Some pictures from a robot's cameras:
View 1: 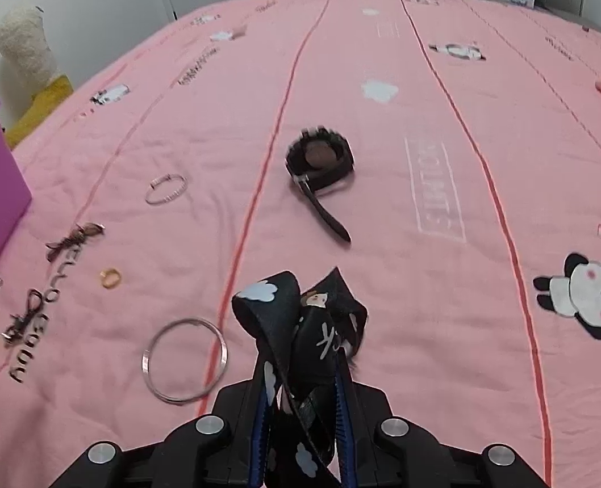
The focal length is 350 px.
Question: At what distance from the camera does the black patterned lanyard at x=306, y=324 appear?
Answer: Roughly 0.102 meters.

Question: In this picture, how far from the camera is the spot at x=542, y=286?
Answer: I'd estimate 0.247 meters.

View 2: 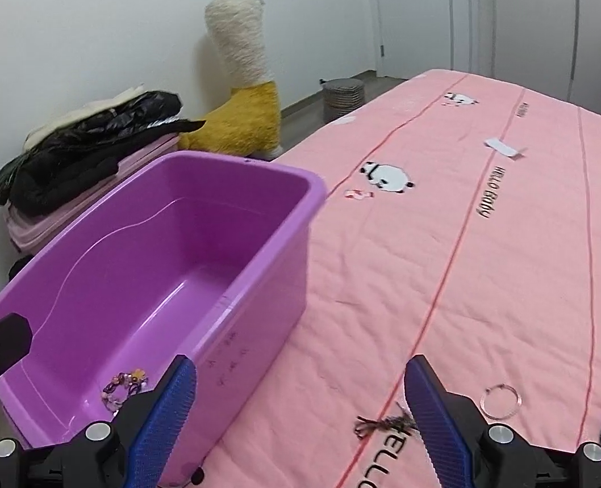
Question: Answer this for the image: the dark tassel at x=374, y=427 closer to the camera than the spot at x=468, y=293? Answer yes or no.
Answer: Yes

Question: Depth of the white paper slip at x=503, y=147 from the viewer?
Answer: Approximately 0.735 meters.

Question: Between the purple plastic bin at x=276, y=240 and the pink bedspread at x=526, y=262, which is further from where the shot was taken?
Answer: The pink bedspread, by depth.

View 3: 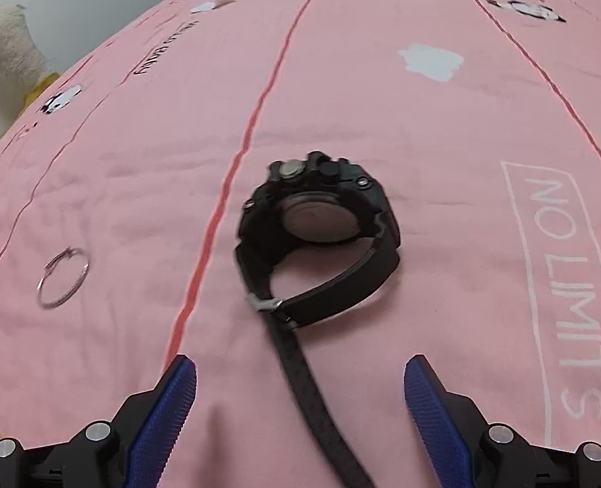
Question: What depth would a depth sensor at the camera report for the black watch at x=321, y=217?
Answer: Roughly 0.146 meters from the viewpoint.

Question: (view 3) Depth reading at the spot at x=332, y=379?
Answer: Close to 0.126 meters.

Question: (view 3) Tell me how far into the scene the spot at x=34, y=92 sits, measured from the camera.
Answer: Approximately 1.182 meters.

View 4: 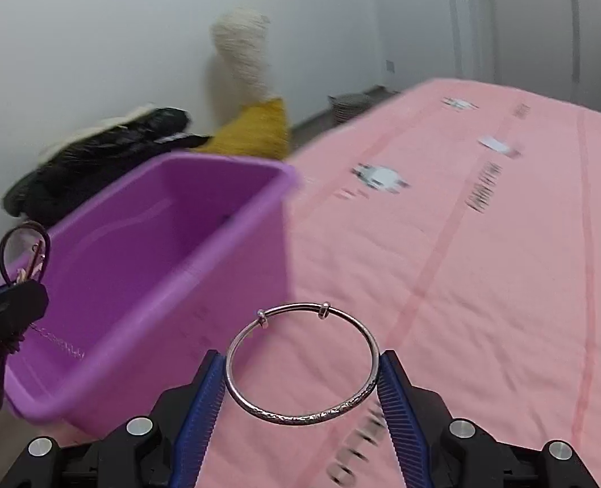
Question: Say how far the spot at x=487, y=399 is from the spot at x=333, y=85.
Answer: ~2.606 meters

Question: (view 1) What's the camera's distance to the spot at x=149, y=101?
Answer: It's about 0.585 meters away.

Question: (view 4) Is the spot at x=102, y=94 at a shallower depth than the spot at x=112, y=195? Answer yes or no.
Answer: No

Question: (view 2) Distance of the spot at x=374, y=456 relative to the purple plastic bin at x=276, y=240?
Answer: Around 0.240 meters, point to point.

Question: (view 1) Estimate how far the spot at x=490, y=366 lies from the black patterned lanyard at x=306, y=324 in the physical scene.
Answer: Roughly 0.185 meters.

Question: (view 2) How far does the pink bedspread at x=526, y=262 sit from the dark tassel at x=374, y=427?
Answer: It comes to 0.353 meters.

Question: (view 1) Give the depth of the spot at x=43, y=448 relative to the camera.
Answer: 0.198 meters or so.

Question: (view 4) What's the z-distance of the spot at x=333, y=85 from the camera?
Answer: Somewhere near 2.503 meters.

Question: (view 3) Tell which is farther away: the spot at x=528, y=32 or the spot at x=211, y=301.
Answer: The farther one is the spot at x=528, y=32.

